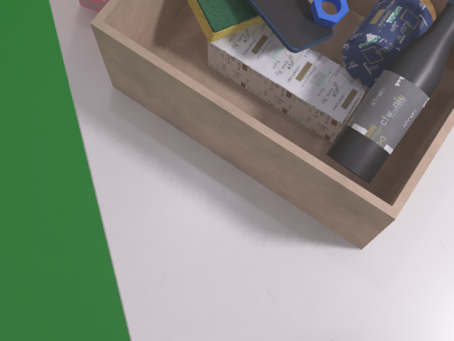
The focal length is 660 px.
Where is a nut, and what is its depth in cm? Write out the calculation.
Pixel: (327, 18)
Edges: (313, 14), (345, 14)
Apparent span = 345 - 313 = 32 px
Physical span ≈ 3.9 cm
Depth = focal length × physical span / apparent span = 660 × 3.9 / 32 = 80.4 cm
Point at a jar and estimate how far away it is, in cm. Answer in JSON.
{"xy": [384, 36], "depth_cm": 76.3}
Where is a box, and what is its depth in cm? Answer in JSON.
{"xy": [289, 78], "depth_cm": 83.3}
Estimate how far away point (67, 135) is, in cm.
174.5
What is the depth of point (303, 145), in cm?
88.1
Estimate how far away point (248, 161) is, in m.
0.819
